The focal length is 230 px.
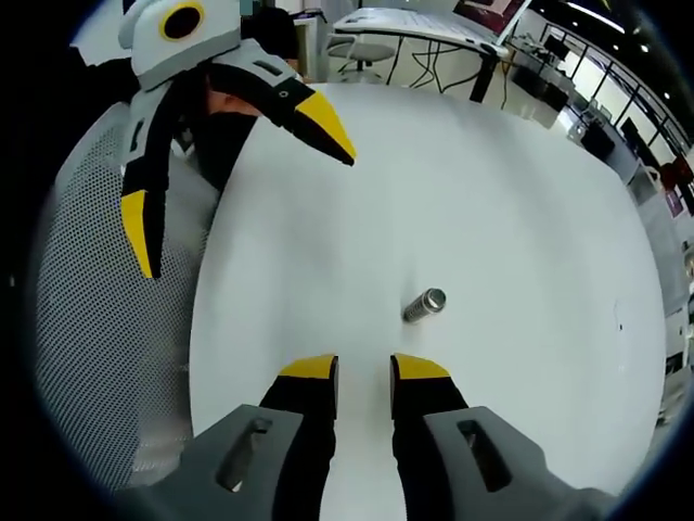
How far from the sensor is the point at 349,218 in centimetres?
21.5

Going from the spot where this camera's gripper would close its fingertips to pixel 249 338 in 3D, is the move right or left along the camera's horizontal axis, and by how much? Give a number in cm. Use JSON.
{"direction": "left", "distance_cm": 9.0}

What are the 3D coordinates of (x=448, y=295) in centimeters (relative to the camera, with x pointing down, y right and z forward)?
(3.3, 8.0, 18.7)

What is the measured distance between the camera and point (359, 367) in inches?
6.30

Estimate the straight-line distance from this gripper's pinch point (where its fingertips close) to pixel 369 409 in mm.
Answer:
57

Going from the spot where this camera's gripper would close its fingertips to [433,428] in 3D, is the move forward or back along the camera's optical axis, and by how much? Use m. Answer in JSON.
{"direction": "back", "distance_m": 0.076}

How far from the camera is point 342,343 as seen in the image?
168 millimetres

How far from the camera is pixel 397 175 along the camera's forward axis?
24.3cm

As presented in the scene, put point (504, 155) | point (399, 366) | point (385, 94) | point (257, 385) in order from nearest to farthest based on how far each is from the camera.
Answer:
1. point (399, 366)
2. point (257, 385)
3. point (504, 155)
4. point (385, 94)

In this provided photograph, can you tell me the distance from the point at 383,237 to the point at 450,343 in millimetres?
111

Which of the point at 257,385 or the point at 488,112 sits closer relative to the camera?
the point at 257,385

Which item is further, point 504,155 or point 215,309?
point 504,155

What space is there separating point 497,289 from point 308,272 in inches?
6.97

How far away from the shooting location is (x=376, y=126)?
11.17 inches

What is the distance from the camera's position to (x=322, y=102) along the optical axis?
4.54 inches

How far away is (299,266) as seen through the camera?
19.3 centimetres

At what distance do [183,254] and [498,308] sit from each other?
310 millimetres

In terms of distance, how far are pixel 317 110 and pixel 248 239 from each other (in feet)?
0.449

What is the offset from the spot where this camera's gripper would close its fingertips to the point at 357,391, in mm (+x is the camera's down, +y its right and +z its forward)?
(38, -3, 27)

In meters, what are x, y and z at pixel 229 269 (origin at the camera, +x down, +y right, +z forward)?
(0.011, -0.116, 0.188)

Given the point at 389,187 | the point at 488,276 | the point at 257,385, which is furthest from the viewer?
the point at 389,187

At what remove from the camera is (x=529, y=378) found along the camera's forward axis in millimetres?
153

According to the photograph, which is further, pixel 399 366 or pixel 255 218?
pixel 255 218

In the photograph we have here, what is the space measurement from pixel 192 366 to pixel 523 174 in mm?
480

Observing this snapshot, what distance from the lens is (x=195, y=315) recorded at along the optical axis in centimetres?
16.8

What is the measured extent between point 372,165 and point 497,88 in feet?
11.499

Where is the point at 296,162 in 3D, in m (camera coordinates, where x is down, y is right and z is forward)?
(-0.112, -0.069, 0.246)
